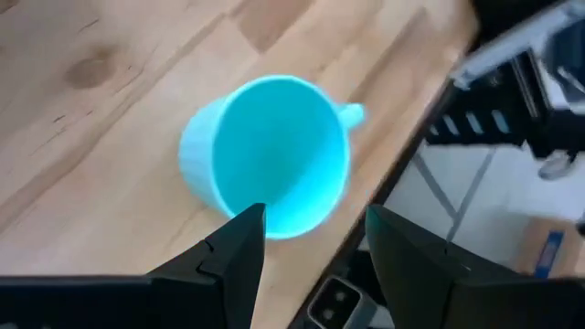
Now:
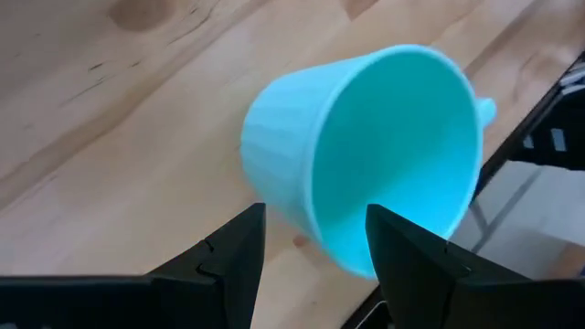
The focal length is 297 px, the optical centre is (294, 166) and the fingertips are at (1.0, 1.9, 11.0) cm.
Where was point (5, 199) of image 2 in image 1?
[3, 225]
